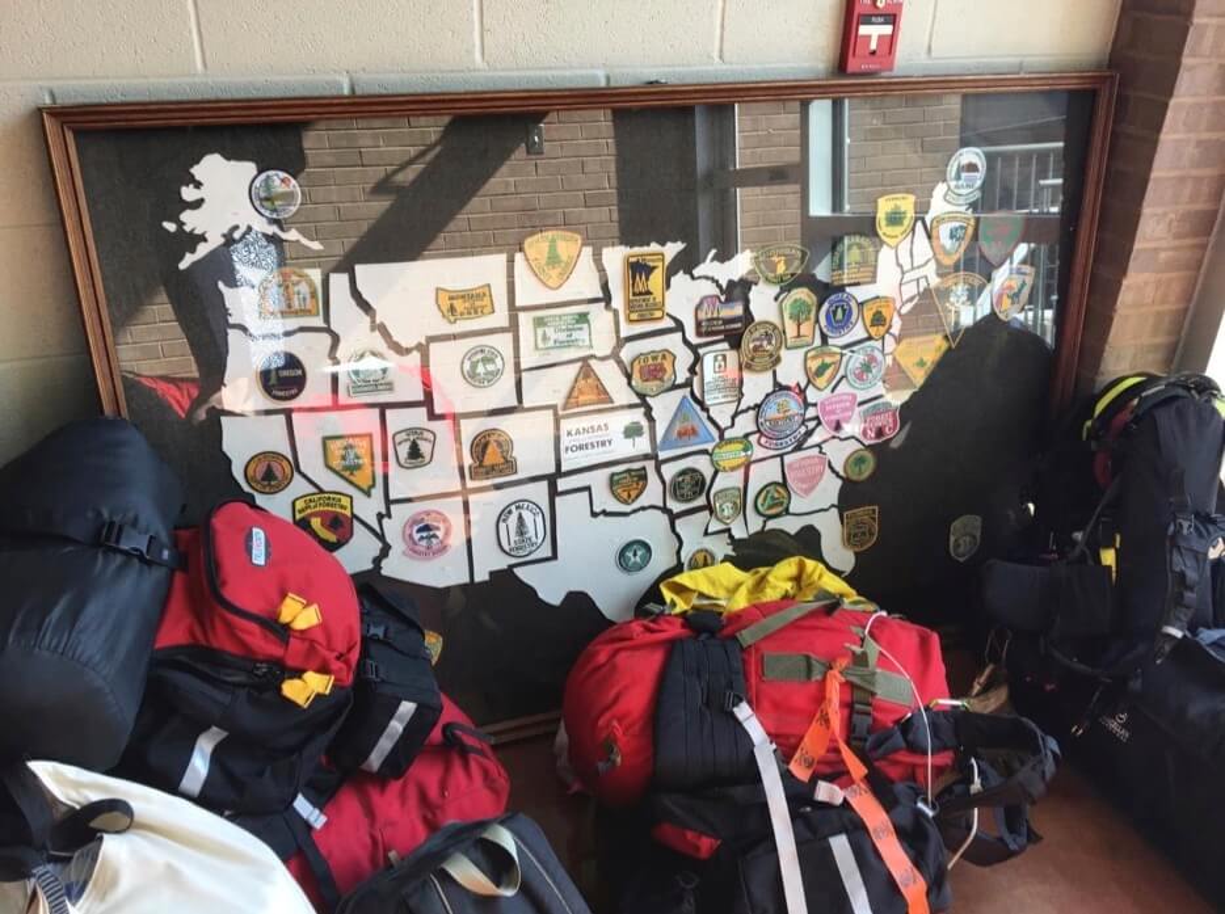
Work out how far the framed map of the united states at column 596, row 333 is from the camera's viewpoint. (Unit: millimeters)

2224 millimeters

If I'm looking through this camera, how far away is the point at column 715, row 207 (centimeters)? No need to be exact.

221 centimeters

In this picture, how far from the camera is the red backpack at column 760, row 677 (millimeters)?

2144 millimeters

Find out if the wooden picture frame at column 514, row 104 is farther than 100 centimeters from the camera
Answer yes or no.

Yes

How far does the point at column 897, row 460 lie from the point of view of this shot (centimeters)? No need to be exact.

249 centimeters

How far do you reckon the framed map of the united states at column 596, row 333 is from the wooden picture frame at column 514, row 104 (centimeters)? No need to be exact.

38 centimeters

